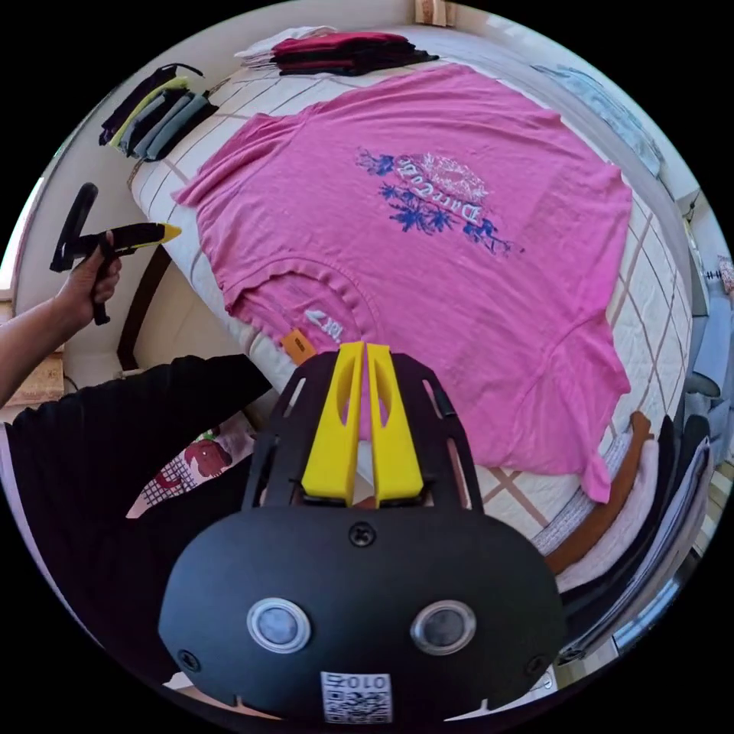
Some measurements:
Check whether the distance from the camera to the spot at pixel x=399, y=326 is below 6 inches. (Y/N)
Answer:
N
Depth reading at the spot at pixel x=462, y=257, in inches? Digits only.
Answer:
8.9
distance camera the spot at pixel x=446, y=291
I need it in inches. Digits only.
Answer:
9.2
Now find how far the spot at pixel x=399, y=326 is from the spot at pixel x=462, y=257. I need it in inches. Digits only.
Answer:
4.7
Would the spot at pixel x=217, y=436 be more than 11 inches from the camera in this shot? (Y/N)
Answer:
Y
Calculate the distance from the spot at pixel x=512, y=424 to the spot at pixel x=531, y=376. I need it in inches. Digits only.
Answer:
2.6
